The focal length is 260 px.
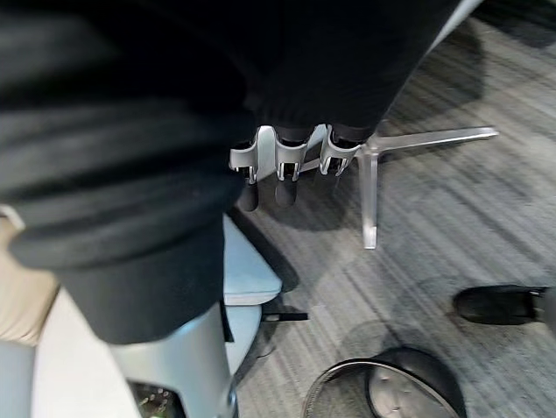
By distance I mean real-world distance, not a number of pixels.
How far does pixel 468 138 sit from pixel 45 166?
0.660 m

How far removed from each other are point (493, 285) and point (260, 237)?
54.6cm

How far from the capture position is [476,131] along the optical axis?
533 millimetres

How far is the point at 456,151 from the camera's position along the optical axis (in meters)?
0.551

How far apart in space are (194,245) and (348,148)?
93mm

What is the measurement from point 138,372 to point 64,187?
4.8cm

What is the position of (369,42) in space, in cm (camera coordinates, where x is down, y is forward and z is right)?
(-3.2, 5.3, 1.8)

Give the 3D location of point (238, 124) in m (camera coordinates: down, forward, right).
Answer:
(-0.019, 0.059, -0.009)

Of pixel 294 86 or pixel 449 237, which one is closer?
pixel 294 86

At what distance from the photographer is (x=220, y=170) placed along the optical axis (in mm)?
60

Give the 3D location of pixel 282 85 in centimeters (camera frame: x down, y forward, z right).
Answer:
(-2.8, 6.2, 0.1)

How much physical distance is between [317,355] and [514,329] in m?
0.388

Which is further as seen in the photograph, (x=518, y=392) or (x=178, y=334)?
(x=518, y=392)

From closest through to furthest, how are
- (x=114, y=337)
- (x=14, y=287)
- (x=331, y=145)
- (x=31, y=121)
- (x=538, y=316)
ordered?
(x=31, y=121), (x=114, y=337), (x=331, y=145), (x=538, y=316), (x=14, y=287)

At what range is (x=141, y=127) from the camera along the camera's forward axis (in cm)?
4.5

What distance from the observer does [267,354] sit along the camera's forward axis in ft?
2.337

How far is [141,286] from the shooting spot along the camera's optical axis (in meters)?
0.056

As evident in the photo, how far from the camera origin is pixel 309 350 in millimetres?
644

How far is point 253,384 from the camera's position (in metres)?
0.721

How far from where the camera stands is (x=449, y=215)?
538 mm

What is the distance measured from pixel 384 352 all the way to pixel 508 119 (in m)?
0.519

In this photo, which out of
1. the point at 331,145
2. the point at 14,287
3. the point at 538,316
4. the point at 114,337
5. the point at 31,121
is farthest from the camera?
the point at 14,287

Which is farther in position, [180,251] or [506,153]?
[506,153]
